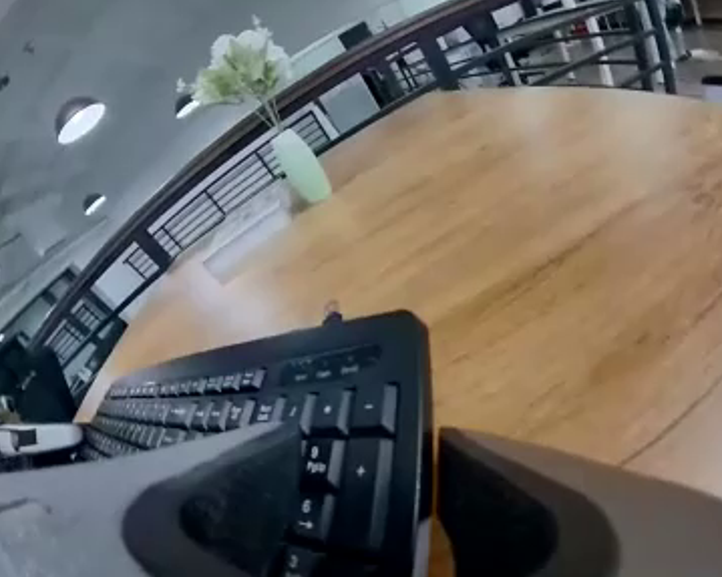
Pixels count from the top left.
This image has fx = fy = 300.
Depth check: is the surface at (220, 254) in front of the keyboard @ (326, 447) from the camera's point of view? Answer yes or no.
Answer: No
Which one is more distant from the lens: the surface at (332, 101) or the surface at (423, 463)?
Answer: surface at (332, 101)
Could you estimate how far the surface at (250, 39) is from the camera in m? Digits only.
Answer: 0.356
